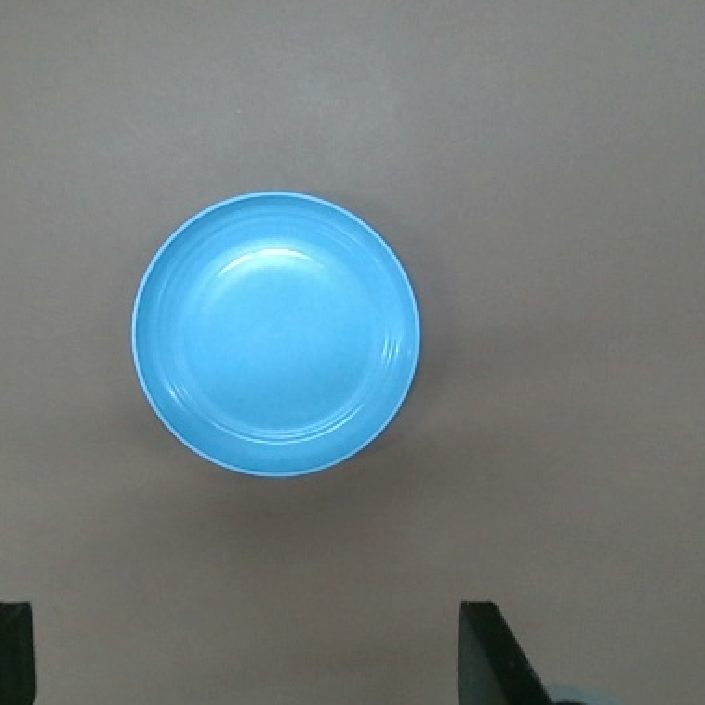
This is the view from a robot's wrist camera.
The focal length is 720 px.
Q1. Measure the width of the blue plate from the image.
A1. approximately 19.7 cm

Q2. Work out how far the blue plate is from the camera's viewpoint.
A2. approximately 51.1 cm

